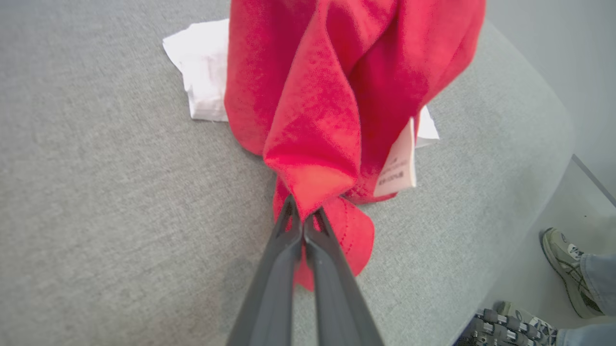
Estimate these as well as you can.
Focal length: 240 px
Between the point at <132, 333> and the point at <533, 191>, the one that lies farther from the camera is the point at <533, 191>.
Looking through the camera, the point at <392, 277> is about 16.2 cm away.
The estimated depth of the point at <147, 199> from the camera is 12.9 cm.
From where the picture was taken, the point at <100, 203> is about 12.1 cm away.
Checking the point at <532, 100> against the point at <113, 100>, the one with less depth is the point at <113, 100>.
The straight-line distance between the point at <147, 199> and the point at <132, 333> is 6.6 cm.
The point at <113, 100> and the point at <100, 203> sit about 7.0 cm from each other.
The Euclidean distance from the point at <392, 277> to the point at <532, 100> measures 34.9 cm.
